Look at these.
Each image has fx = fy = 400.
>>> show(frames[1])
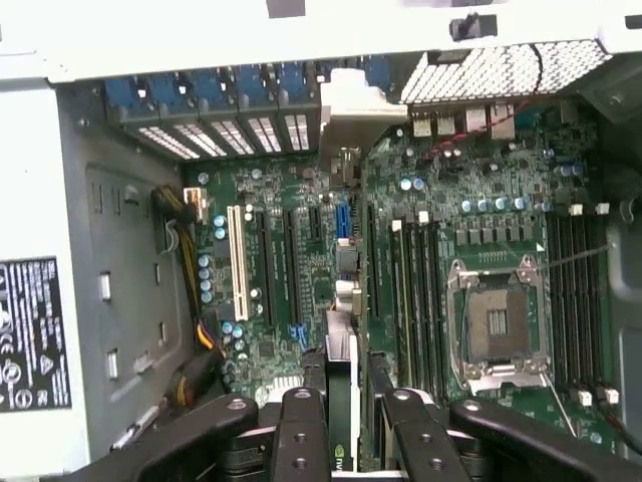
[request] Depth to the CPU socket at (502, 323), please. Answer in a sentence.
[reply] The image puts the CPU socket at (502, 323) at a depth of 12.1 in.
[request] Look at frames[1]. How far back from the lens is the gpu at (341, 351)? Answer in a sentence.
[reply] The camera's distance to the gpu at (341, 351) comes out to 5.5 in.
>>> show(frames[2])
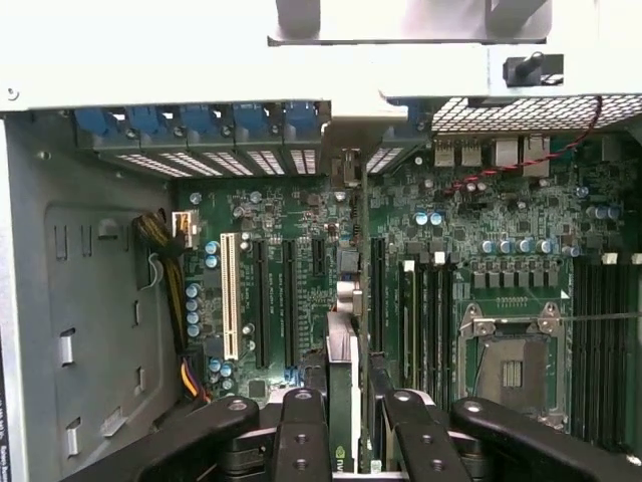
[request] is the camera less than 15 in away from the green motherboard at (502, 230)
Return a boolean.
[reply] True
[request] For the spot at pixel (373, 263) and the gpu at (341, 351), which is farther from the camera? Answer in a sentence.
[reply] Measured from the camera, the farther of the spot at pixel (373, 263) and the gpu at (341, 351) is the spot at pixel (373, 263).
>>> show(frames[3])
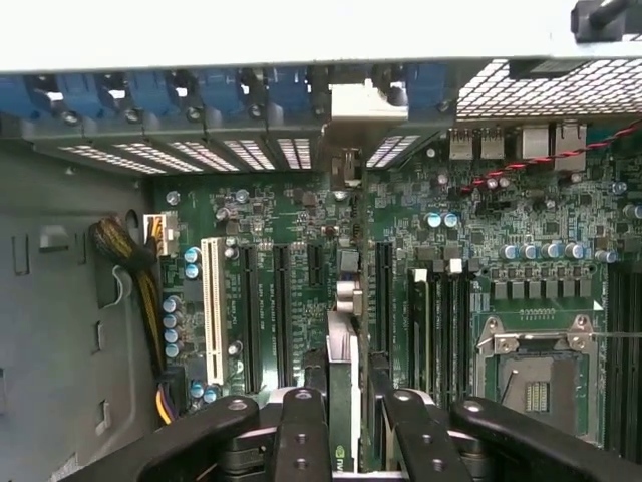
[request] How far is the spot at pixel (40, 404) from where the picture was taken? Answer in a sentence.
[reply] The range from the camera to the spot at pixel (40, 404) is 5.7 in.
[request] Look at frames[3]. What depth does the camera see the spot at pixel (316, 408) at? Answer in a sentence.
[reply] The spot at pixel (316, 408) has a depth from the camera of 3.9 in.
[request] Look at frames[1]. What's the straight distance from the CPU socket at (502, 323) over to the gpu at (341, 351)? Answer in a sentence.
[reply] The gpu at (341, 351) lies at a distance from the CPU socket at (502, 323) of about 8.5 in.
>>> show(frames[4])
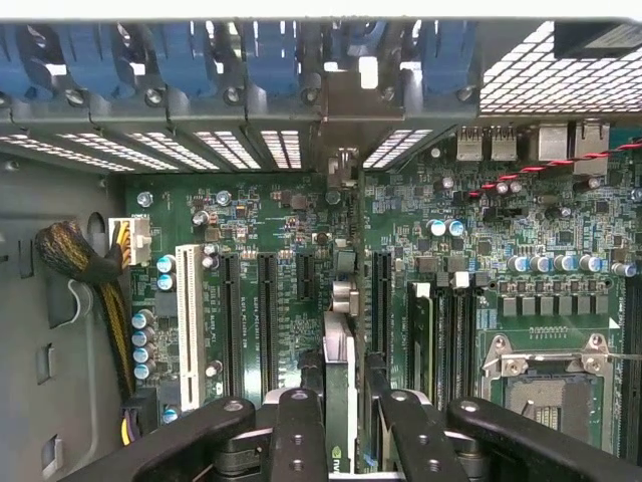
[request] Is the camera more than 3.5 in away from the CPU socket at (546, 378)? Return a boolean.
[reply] True
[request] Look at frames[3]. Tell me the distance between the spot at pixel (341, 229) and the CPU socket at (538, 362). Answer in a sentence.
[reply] The distance from the spot at pixel (341, 229) to the CPU socket at (538, 362) is 5.8 in.
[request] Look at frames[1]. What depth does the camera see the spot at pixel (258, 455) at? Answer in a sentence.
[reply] The spot at pixel (258, 455) is at a depth of 3.8 in.
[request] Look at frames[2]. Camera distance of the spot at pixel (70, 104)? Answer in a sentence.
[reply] The estimated depth of the spot at pixel (70, 104) from the camera is 4.9 in.
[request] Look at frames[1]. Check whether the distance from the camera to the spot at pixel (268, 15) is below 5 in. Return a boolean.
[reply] False
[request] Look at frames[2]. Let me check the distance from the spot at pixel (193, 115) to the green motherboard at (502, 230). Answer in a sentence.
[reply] Taking depth into account, the spot at pixel (193, 115) and the green motherboard at (502, 230) are 8.6 in apart.
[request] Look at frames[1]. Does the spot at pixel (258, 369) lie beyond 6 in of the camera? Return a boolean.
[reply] True
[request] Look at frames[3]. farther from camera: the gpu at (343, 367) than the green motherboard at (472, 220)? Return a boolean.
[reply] False
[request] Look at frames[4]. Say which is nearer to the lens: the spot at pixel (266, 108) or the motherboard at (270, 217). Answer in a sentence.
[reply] Between the spot at pixel (266, 108) and the motherboard at (270, 217), the one more in the foreground is the spot at pixel (266, 108).
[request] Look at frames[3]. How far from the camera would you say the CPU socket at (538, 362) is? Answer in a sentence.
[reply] The CPU socket at (538, 362) appears at a camera distance of 9.5 in.
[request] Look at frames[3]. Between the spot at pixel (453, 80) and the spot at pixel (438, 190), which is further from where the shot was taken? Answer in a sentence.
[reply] Comparing the spot at pixel (453, 80) and the spot at pixel (438, 190), the more distant object is the spot at pixel (438, 190).
